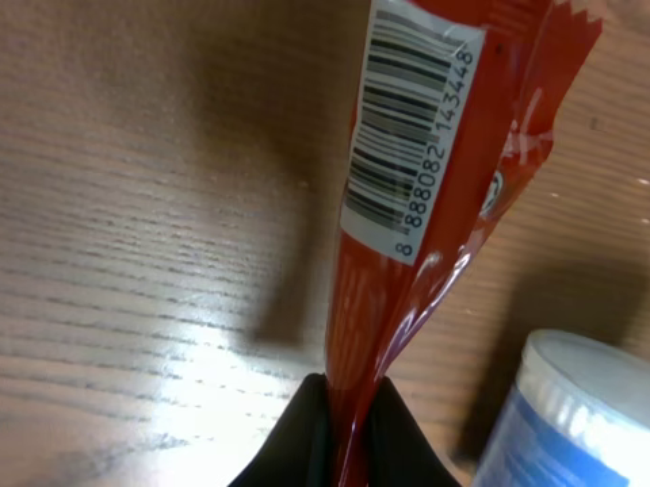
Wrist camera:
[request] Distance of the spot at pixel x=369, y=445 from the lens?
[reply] around 79 mm
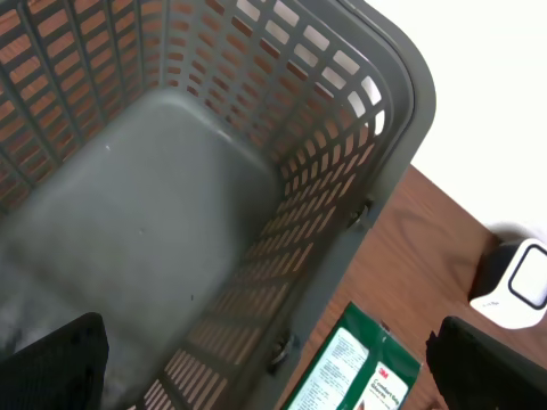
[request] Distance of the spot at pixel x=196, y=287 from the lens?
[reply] around 444 mm
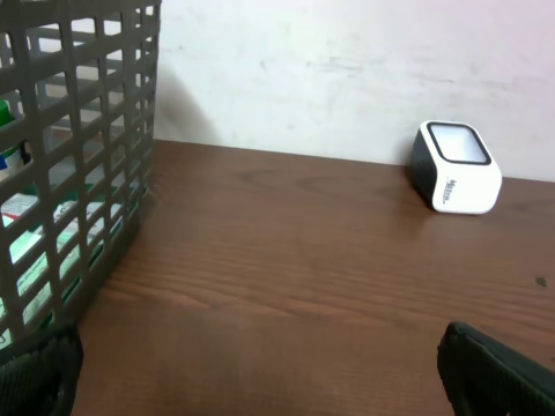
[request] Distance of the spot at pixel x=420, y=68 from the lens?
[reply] around 550 mm
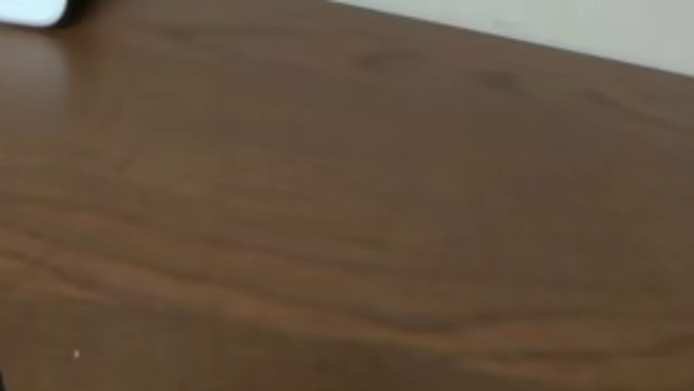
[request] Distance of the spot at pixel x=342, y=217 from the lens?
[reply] around 391 mm
